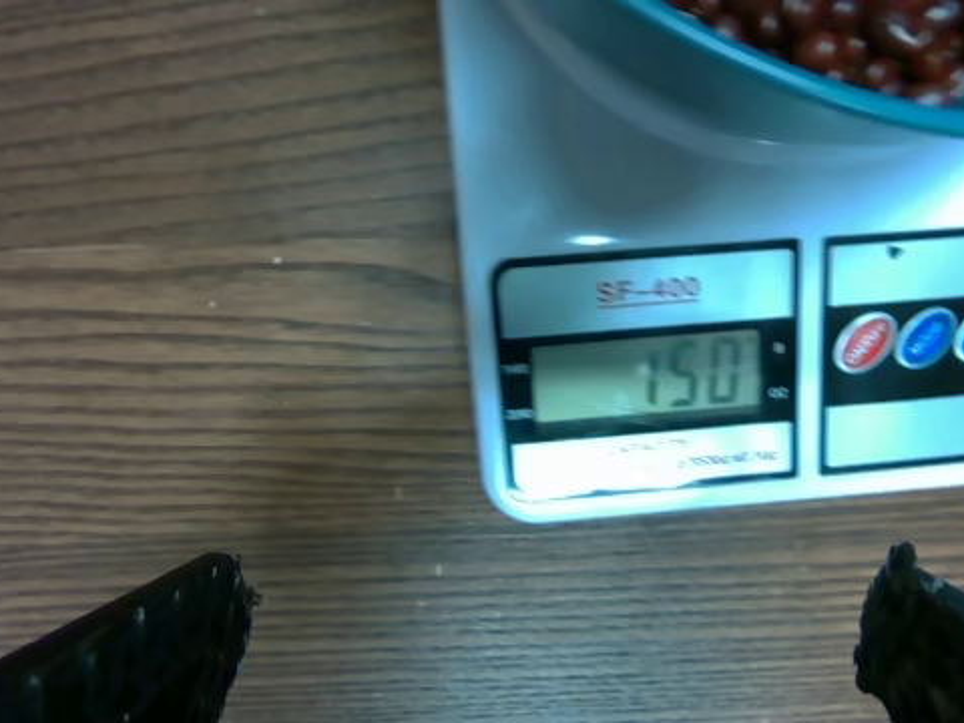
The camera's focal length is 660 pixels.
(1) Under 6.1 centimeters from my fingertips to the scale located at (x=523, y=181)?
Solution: no
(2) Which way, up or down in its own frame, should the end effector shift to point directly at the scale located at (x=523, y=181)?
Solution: up
